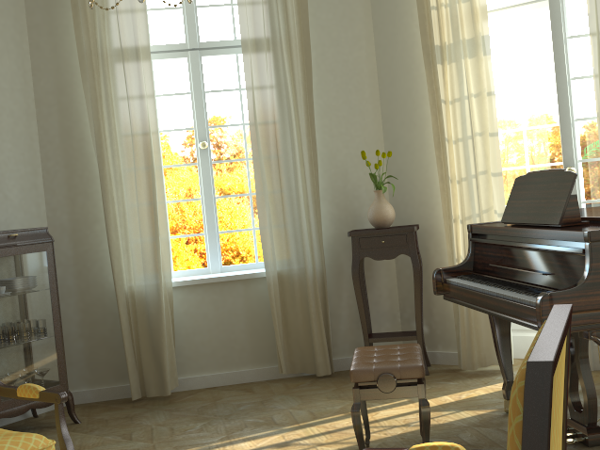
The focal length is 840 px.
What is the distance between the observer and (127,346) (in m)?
6.24

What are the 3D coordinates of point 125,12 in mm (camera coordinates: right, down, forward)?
(-1311, -1598, 6249)

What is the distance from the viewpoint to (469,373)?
621 cm

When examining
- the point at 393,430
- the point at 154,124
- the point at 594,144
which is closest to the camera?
the point at 393,430

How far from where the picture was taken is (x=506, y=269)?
4.55 meters

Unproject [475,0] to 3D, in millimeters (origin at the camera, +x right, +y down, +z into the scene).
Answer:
(1268, -1628, 6044)

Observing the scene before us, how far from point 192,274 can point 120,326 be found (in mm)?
739

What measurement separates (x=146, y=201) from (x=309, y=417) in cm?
205

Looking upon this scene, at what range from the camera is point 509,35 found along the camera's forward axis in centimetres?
638

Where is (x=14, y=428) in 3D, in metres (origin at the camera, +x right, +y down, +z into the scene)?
(-1.99, 1.42, 5.83)

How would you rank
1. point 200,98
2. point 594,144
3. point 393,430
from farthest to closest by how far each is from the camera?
point 200,98, point 594,144, point 393,430

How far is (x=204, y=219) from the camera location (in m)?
6.84

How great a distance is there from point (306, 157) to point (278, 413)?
2.02 meters

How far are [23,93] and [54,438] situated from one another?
100 inches

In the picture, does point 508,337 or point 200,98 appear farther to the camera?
point 200,98

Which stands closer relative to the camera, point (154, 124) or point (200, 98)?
point (154, 124)

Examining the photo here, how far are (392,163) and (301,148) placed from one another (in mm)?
779

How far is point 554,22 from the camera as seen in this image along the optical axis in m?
5.84

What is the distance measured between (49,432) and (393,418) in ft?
7.61

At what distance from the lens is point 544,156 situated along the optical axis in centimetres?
630

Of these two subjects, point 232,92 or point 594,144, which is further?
point 232,92

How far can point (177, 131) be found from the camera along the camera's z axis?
6806 mm

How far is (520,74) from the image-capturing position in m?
6.35
